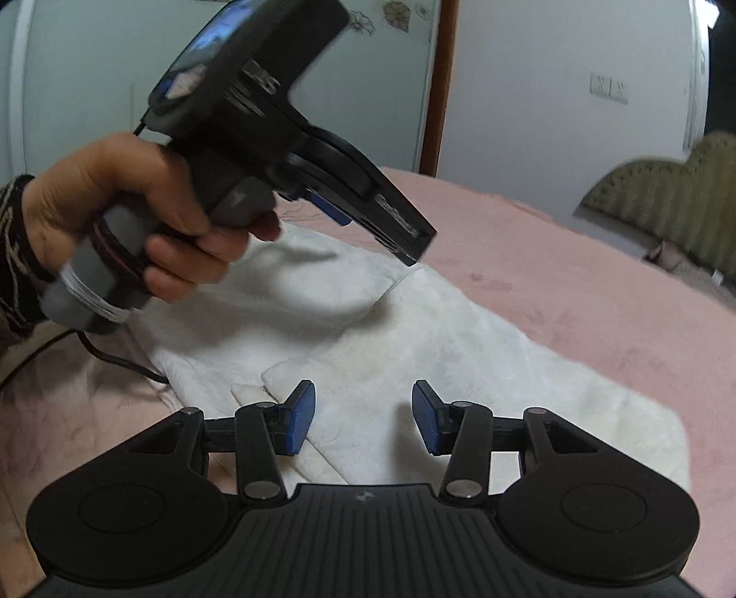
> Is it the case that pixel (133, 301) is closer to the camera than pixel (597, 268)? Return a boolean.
True
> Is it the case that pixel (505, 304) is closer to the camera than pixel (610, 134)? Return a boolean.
True
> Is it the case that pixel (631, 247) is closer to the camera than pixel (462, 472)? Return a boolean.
False
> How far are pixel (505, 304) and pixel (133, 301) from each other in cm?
32.7 cm.
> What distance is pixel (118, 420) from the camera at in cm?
17.2 cm.
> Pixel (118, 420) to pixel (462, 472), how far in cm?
21.2 cm.
